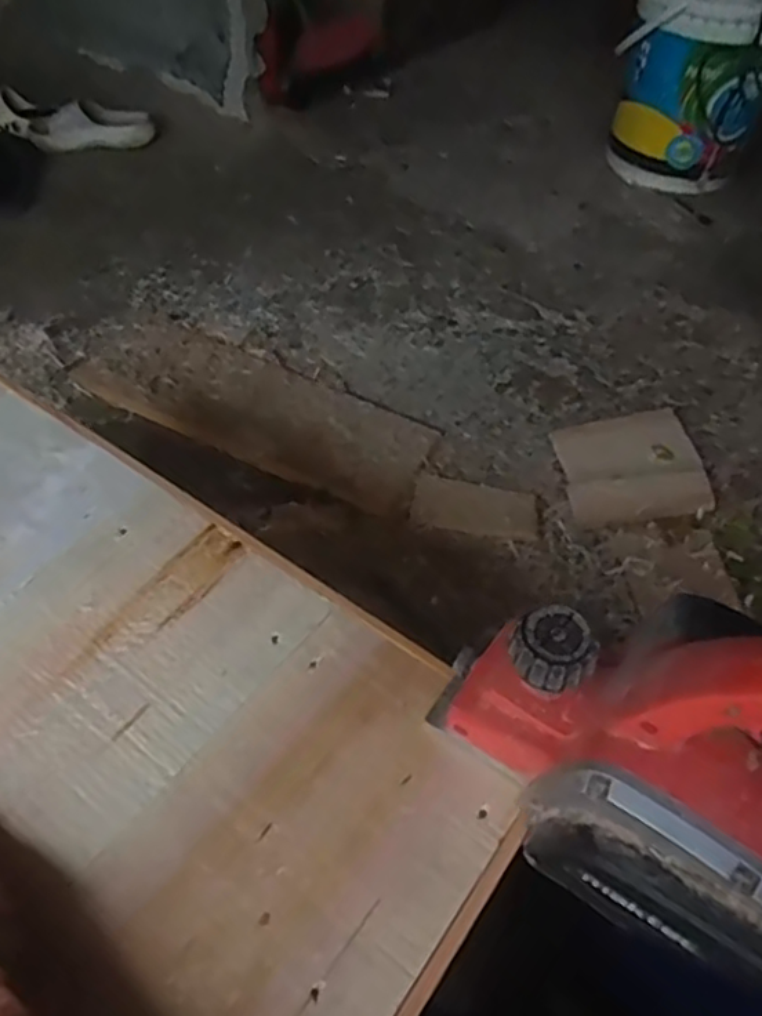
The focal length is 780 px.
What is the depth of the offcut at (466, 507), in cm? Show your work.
Edges: (413, 498), (538, 522)
Real size parallel to the image plane ~ 16.3 cm
Size in the image = sqrt((538 - 413)**2 + (522 - 498)**2) = 127 px
Distance = focal length * real size / size in the image = 780 * 16.3 / 127 = 100.1 cm
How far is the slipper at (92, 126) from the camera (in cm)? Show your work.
Edges: (28, 128), (154, 122)
Real size parallel to the image plane ~ 25.8 cm
Size in the image = sqrt((154 - 28)**2 + (128 - 122)**2) = 126 px
Distance = focal length * real size / size in the image = 780 * 25.8 / 126 = 159.7 cm
